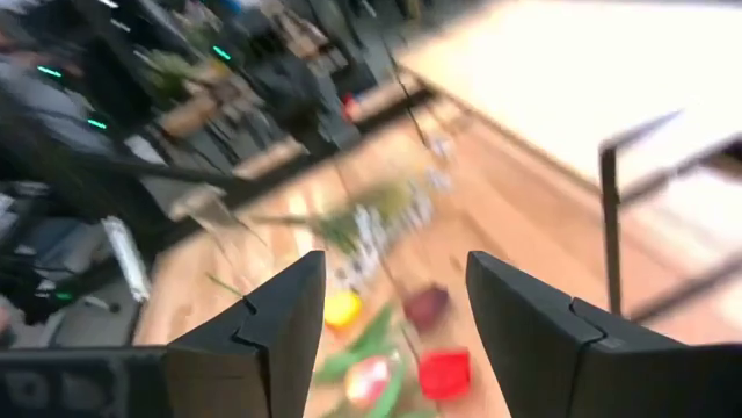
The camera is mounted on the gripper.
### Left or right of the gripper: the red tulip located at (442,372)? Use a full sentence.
The red tulip located at (442,372) lies to the gripper's right.

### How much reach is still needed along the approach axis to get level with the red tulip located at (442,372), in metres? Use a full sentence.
The forward offset of the red tulip located at (442,372) from the gripper's fingertips along the tool axis is 0.139 m.

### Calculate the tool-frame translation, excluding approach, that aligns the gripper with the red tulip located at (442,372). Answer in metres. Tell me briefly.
Shift 0.048 m to the right and 0.175 m down.

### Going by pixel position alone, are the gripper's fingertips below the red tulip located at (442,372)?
No.

